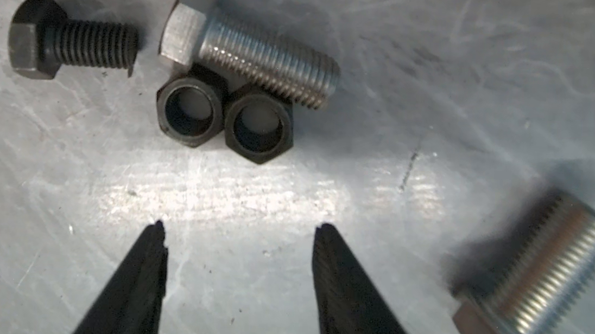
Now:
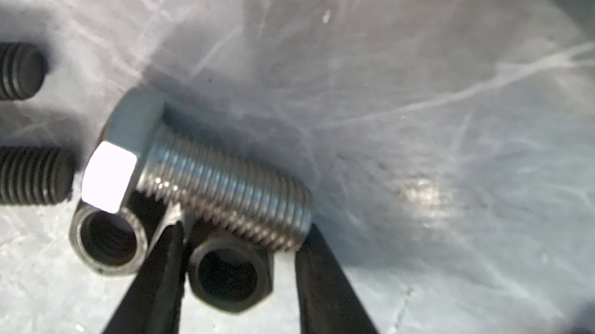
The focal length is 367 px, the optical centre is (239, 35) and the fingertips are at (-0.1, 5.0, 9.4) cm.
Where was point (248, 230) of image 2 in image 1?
[286, 90]
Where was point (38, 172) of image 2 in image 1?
[114, 41]
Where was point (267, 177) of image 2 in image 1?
[302, 50]
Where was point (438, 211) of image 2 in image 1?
[441, 84]
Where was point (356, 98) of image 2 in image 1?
out of view
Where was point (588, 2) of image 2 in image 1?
out of view
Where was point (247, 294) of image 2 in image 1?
[273, 145]
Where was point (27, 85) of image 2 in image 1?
out of view
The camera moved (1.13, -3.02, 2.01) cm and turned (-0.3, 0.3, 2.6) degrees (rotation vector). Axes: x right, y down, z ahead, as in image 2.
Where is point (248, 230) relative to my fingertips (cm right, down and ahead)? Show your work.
In image 1: (286, 90)
Lens distortion: small
Corrected for the turn = (286, 90) rotated by (0.3, -0.3, -2.6) degrees = (286, 86)
Parallax in y = 86 - 230 = -144 px
Pixels from centre = 86 - 35 = 51 px
Depth = (focal length × move down - pixels from centre × move ahead) / parallax = (367 × (-3.02) - 51 × 2.01) / (-144) = (-1108.34 - 102.51) / (-144) = -1210.85 / (-144) = 8.4 cm
Right of the camera ≈ 0.2 cm
Down from the camera ≈ 4.2 cm
Offset = (right, down, depth) - fingertips = (0.2, 4.2, 8.4) - (-0.1, 5.0, 9.4) = (0.3, -0.8, -1.0) cm
Between the fingers? maybe
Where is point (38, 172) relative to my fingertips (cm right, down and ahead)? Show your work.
In image 1: (114, 41)
Lens distortion: small
Corrected for the turn = (114, 41) rotated by (0.3, -0.3, -2.6) degrees = (112, 45)
Parallax in y = 45 - 172 = -127 px
Pixels from centre = 45 - 35 = 10 px
Depth = (focal length × move down - pixels from centre × move ahead) / parallax = (367 × (-3.02) - 10 × 2.01) / (-127) = (-1108.34 - 20.1) / (-127) = -1128.44 / (-127) = 8.9 cm
Right of the camera ≈ -4.9 cm
Down from the camera ≈ 3.1 cm
Offset = (right, down, depth) - fingertips = (-4.9, 3.1, 8.9) - (-0.1, 5.0, 9.4) = (-4.8, -1.9, -0.5) cm
Between the fingers? no
